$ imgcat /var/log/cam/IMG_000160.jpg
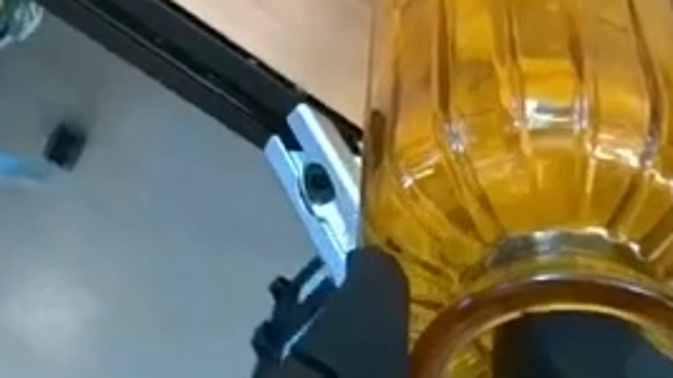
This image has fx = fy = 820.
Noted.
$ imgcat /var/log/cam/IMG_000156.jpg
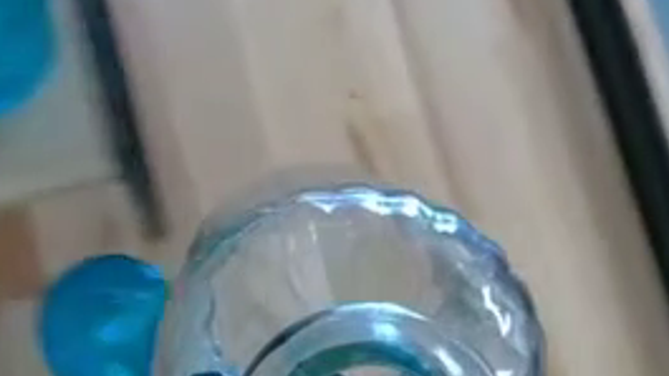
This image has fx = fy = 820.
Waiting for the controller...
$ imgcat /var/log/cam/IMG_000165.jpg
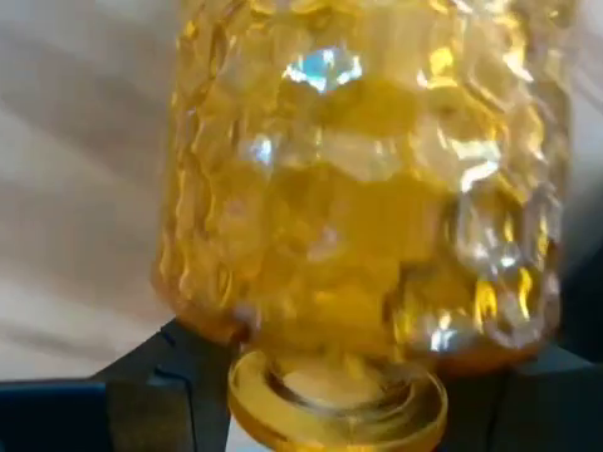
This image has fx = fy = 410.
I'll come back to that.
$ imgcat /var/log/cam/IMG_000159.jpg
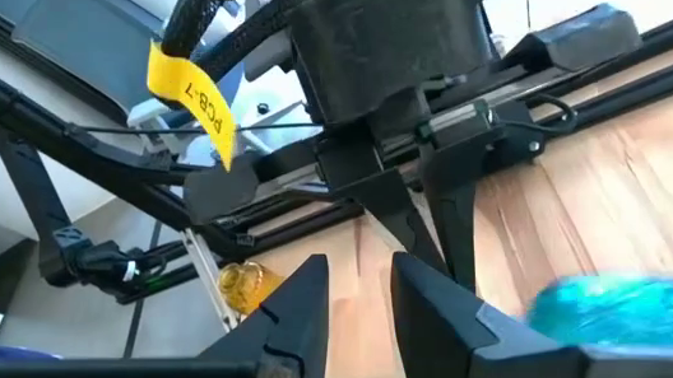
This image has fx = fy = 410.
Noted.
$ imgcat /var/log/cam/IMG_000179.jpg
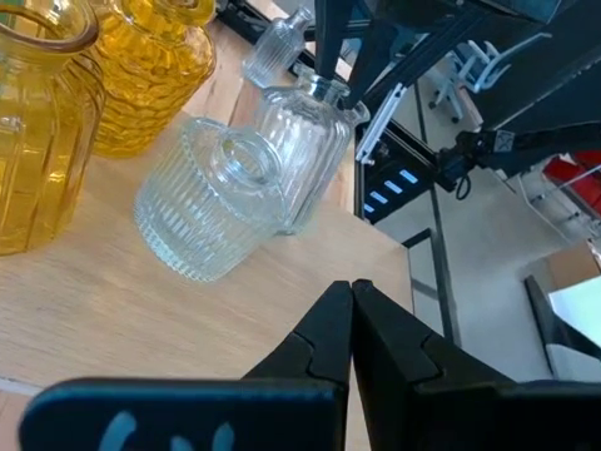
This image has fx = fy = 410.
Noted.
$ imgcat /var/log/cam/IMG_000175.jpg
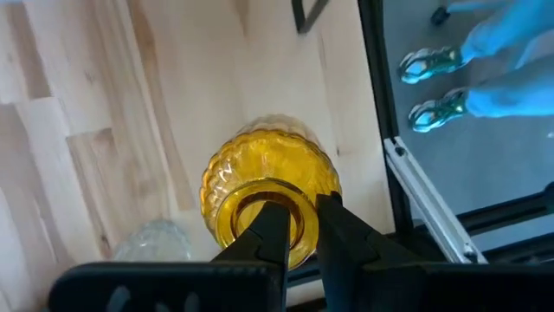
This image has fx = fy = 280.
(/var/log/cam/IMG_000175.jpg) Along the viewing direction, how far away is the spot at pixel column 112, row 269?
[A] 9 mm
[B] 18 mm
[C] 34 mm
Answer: [C]
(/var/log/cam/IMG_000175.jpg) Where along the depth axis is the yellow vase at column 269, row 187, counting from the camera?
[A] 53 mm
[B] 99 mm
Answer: [B]
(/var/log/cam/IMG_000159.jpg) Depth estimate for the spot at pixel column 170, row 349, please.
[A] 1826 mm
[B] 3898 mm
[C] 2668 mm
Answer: [A]
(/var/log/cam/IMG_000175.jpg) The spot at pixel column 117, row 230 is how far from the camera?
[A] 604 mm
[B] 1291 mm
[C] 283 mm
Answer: [C]
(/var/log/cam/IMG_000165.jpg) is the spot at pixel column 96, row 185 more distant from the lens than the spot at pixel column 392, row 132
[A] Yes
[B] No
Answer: [A]
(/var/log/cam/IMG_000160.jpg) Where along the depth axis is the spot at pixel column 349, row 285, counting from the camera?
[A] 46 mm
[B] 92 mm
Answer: [B]
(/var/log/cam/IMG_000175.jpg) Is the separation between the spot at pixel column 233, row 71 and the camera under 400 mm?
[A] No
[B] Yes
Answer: [B]
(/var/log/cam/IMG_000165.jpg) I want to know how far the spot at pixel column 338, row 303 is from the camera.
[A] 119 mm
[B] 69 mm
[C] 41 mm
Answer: [B]
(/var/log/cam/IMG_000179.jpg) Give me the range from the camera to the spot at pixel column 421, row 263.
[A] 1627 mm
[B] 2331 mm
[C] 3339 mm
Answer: [B]
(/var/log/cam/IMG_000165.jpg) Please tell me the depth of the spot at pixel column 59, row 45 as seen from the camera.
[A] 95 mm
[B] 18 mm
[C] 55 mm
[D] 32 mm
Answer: [A]
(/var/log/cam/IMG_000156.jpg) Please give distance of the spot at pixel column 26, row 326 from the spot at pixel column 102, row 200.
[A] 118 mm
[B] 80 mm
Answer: [B]
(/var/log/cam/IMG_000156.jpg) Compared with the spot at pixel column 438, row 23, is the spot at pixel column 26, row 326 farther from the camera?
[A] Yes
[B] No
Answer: [B]
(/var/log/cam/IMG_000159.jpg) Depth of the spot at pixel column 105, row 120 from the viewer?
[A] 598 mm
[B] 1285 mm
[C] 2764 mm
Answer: [C]
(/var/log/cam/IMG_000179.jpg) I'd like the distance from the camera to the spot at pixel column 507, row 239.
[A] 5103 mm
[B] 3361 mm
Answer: [B]
